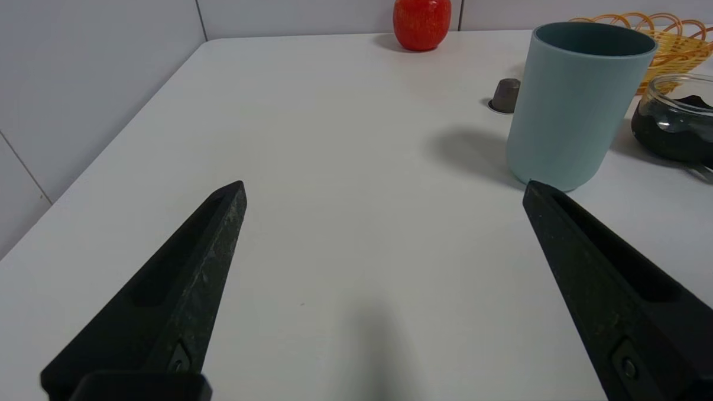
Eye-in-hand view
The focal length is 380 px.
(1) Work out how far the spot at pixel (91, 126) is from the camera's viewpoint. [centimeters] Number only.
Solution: 36
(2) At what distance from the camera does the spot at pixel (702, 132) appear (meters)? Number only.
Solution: 0.28
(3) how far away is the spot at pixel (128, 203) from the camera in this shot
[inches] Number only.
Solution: 11
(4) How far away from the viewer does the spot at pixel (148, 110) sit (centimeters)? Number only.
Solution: 41
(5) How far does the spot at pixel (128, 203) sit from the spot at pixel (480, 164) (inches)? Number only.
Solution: 11
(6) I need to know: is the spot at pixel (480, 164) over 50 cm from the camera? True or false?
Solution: false
